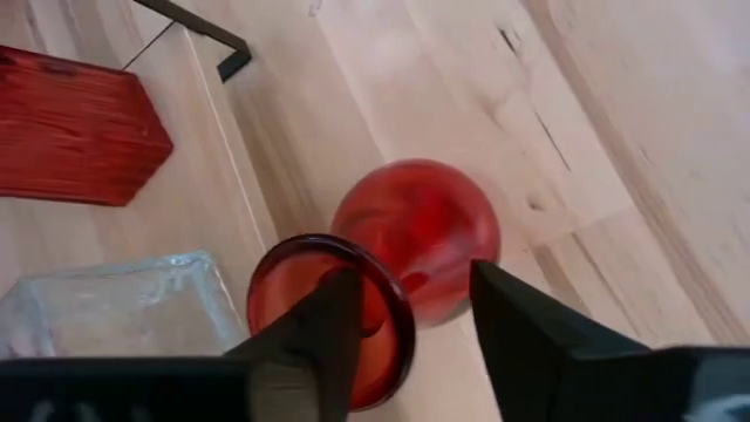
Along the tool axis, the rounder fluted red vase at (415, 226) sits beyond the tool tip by 15mm.
